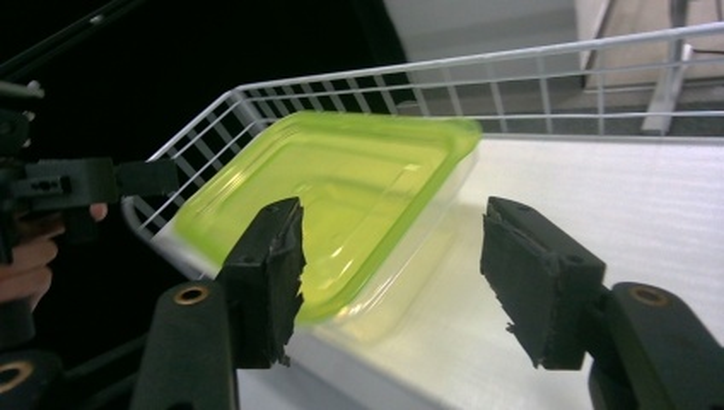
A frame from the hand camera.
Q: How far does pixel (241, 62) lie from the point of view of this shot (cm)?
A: 100.6 centimeters
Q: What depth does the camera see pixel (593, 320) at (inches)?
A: 2.7 inches
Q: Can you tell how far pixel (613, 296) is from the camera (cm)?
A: 6.5 centimeters
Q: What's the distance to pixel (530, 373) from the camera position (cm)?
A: 30.0 centimeters
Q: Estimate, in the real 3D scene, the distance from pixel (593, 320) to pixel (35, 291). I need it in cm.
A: 31.2 centimeters
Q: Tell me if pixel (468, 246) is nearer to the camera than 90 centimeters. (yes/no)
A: Yes
